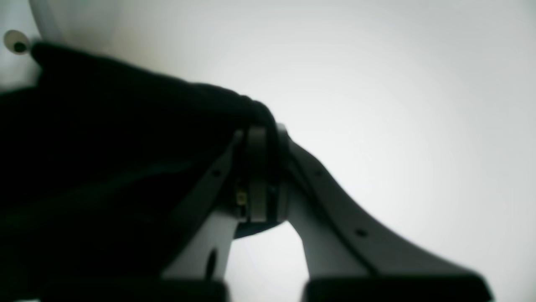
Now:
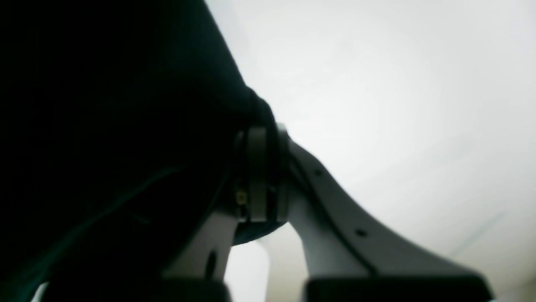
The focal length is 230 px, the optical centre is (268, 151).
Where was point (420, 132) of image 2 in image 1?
hidden
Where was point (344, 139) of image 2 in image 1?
hidden
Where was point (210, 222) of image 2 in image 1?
on the gripper
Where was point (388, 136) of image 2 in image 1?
hidden
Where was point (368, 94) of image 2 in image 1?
hidden
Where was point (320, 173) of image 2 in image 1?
on the gripper
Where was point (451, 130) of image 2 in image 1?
hidden
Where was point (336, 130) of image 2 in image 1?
hidden
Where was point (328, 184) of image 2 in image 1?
on the gripper
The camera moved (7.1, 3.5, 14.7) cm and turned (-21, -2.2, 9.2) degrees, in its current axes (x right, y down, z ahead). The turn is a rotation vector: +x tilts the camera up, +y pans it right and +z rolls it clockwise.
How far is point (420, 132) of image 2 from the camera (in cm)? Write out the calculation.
In image 1: hidden, so can't triangulate
Estimated depth ≈ 61.5 cm
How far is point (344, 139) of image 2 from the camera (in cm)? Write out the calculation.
In image 1: hidden, so can't triangulate
Estimated depth ≈ 64.1 cm
